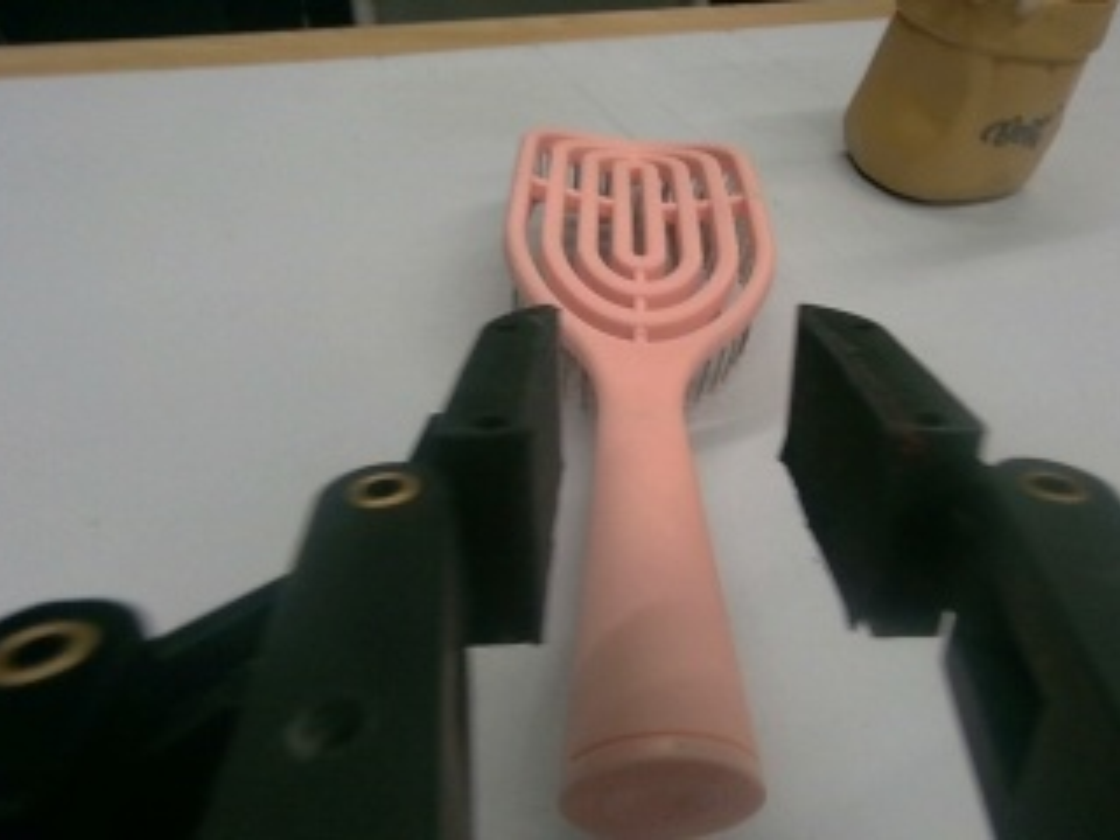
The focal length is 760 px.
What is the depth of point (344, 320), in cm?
22.2
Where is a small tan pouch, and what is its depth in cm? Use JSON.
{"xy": [960, 103], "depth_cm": 28.0}
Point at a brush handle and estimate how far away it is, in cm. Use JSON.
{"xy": [659, 743], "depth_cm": 10.3}
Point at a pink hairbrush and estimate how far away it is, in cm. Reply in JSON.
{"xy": [638, 229], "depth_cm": 21.6}
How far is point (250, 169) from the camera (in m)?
0.276
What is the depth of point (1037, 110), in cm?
28.7
